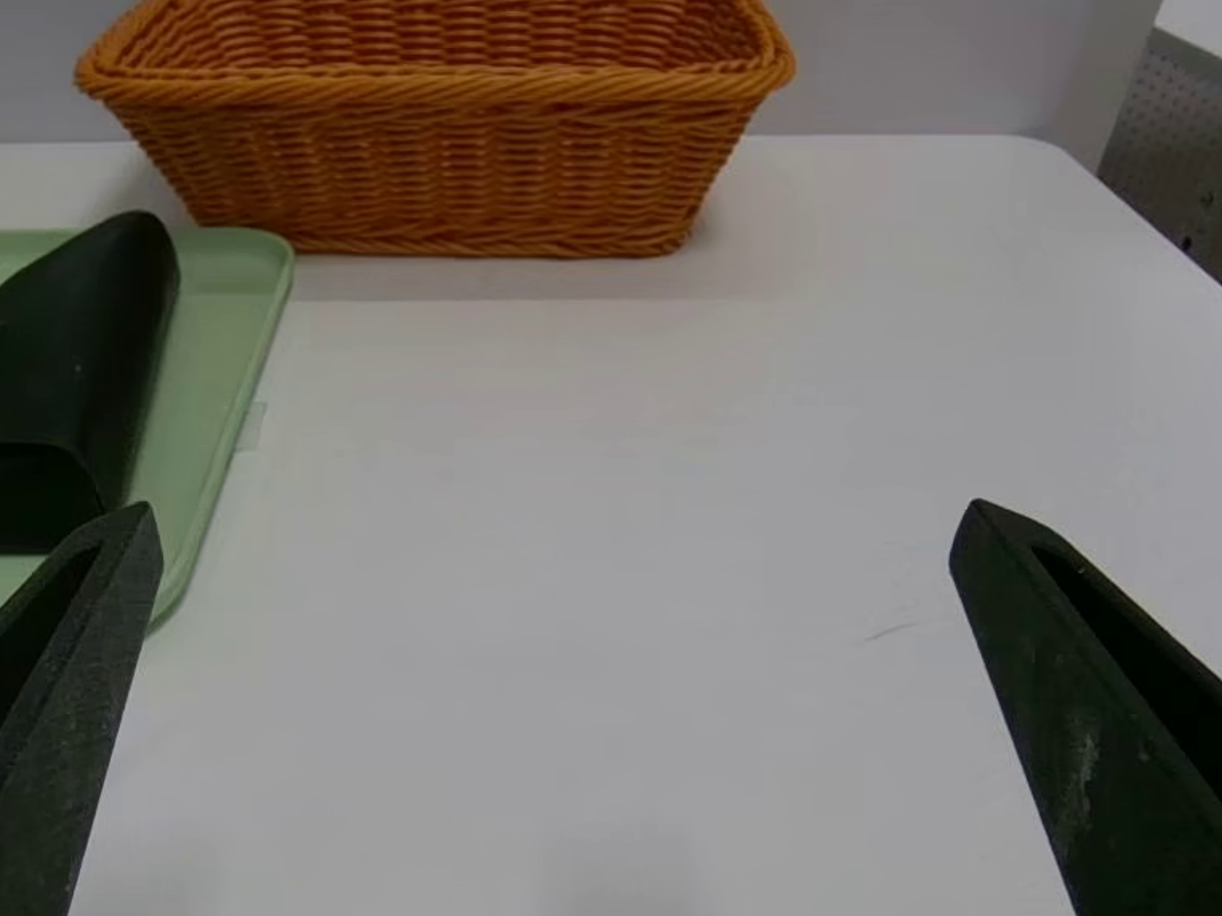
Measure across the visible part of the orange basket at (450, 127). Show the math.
Actual size ≈ 25.0 cm
Edges: (127, 127), (743, 127)
Size in pixels = 743 - 127 = 616 px
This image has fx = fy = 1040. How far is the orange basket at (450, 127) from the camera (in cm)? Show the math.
Distance from the camera = focal length × actual size / size in pixels = 1040 × 25.0 / 616 = 42.2 cm
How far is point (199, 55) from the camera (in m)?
0.518
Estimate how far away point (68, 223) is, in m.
0.510
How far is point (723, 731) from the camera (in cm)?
26.2
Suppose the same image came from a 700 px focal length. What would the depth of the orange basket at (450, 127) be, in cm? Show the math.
Distance from the camera = focal length × actual size / size in pixels = 700 × 25.0 / 616 = 28.4 cm
